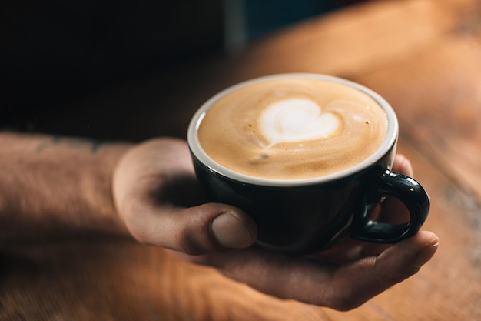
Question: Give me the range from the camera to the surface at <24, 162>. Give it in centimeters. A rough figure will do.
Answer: 51 cm.

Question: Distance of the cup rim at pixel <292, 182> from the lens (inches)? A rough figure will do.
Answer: 13 in.

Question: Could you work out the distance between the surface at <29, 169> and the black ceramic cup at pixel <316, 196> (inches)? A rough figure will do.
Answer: 10 in.

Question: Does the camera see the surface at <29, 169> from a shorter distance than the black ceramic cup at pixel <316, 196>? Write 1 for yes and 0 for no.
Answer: 0

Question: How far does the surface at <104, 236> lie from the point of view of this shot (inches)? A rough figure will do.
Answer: 19 in.

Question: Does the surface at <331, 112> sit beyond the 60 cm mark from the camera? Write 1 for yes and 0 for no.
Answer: 0

